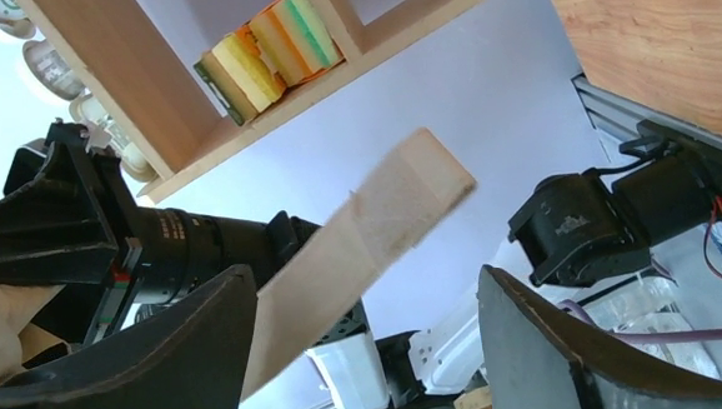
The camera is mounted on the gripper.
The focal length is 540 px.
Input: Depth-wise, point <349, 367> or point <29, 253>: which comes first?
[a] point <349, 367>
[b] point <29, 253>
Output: b
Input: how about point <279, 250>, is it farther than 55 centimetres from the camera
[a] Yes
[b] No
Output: b
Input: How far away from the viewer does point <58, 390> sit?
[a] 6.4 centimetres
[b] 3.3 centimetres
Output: a
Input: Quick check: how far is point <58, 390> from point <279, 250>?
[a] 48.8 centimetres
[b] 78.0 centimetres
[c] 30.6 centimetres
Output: c
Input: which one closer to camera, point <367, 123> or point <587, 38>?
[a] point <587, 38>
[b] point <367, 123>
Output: a
